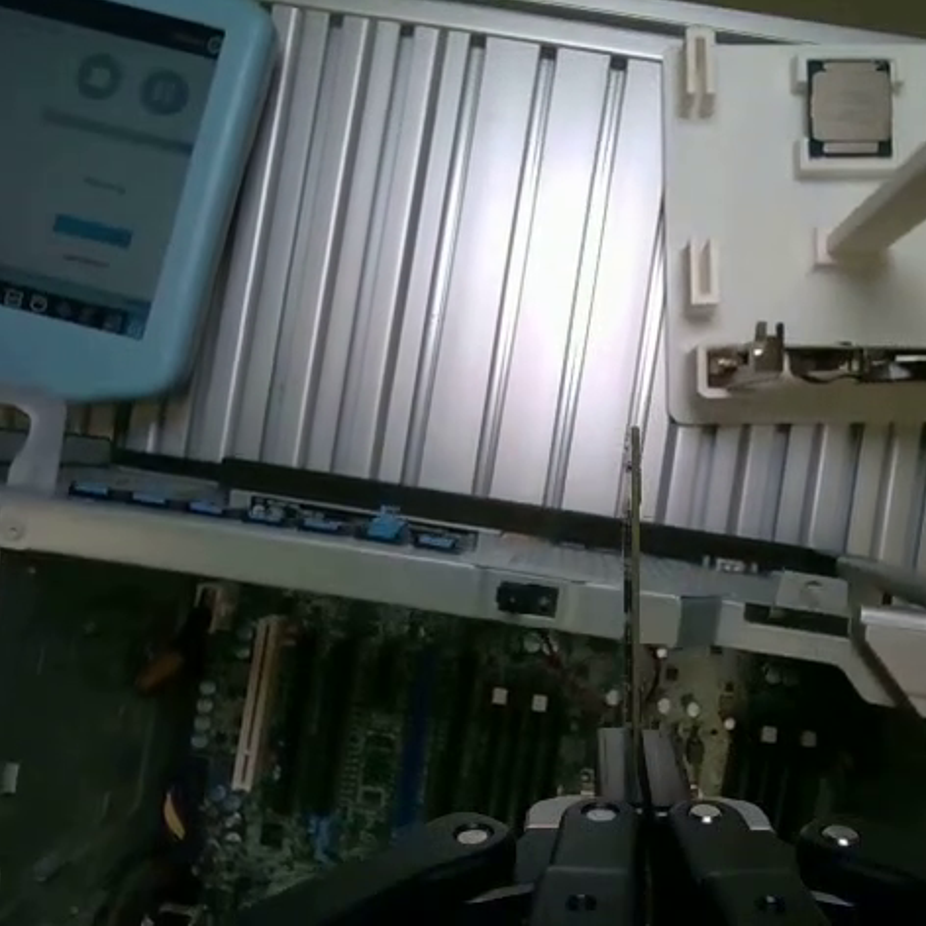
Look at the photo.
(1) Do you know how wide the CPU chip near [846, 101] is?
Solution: around 45 millimeters
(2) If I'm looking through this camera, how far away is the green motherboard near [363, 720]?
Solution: around 398 millimeters
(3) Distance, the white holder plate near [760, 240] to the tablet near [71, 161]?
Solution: around 360 millimeters
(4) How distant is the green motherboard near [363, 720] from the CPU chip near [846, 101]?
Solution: around 413 millimeters
